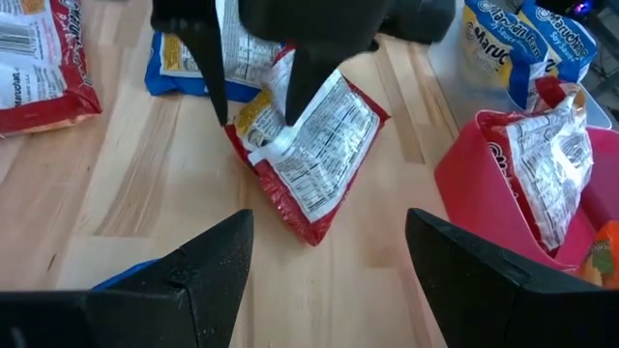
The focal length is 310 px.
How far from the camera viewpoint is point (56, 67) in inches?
8.15

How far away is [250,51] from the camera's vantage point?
266mm

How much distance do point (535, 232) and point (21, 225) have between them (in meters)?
0.345

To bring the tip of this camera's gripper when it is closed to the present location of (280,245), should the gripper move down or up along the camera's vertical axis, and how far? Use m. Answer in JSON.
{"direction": "down", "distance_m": 0.029}

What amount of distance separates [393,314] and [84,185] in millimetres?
213

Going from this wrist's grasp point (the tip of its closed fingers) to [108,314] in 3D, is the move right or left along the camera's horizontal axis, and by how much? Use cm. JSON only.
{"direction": "left", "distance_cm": 3.5}

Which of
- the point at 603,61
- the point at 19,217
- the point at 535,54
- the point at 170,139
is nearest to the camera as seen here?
the point at 19,217

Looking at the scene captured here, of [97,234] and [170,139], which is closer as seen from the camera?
[97,234]

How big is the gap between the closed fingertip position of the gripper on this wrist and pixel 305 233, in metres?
0.102

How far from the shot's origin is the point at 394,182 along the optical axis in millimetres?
272

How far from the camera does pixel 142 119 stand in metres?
0.232

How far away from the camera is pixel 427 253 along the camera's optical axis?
93mm

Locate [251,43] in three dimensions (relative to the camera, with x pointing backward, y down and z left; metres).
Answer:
(-0.270, -0.111, 0.048)

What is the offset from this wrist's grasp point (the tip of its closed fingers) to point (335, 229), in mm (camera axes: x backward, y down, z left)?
(-122, 22, -9)

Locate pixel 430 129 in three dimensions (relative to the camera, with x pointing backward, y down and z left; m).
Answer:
(-0.326, -0.046, -0.126)

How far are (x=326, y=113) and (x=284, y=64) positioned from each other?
4.8cm

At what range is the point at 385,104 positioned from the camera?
1.070ft

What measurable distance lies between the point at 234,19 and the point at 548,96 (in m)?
0.266

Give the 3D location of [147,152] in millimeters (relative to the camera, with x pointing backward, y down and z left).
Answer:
(-219, -15, 111)

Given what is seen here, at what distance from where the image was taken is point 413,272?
231mm

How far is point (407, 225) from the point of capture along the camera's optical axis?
0.109 m

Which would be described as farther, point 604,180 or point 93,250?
point 604,180

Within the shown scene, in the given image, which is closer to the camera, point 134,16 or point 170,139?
point 170,139

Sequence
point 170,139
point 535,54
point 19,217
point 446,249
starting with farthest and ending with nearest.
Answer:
1. point 535,54
2. point 170,139
3. point 19,217
4. point 446,249

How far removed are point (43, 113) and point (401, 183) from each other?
0.260 m

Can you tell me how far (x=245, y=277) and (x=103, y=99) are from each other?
0.681 feet

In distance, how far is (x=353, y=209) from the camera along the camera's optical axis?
0.245 meters
